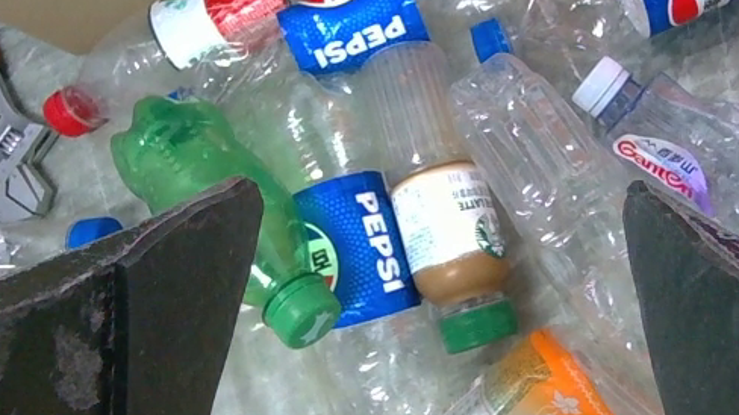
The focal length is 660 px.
Q: Trading the positions of the brown-filled bottle @ (455, 255) and the green bottle @ (205, 164), which of them, the green bottle @ (205, 164) or the brown-filled bottle @ (455, 255), moves to the left?
A: the brown-filled bottle
Q: Scanning the photo from the right edge inward, does the green bottle @ (205, 164) show up earlier than the brown-filled bottle @ (455, 255)?
A: no
Q: One person says the blue Pepsi bottle @ (356, 255) is left of the plastic bottles @ (530, 141) in the camera view; another says right. Which word did the mistaken person use: left or right?
A: right
